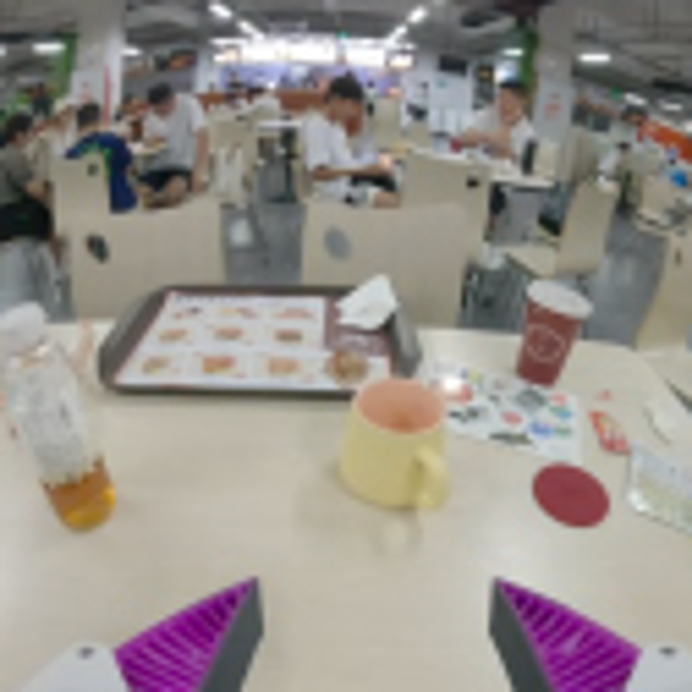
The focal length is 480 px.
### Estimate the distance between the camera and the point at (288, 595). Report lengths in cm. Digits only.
34.4

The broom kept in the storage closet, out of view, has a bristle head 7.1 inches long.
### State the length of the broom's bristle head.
7.1 inches

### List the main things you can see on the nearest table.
There is a tray with a printed paper liner, a bottle of amber liquid, a yellow mug, a red paper cup, a sheet of colourful stickers or pictures, a dark red disc, a crumpled white napkin and some small packets.

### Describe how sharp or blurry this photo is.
The photo is blurry throughout, so fine details and small print can't be read.

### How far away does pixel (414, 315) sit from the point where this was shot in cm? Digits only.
102.2

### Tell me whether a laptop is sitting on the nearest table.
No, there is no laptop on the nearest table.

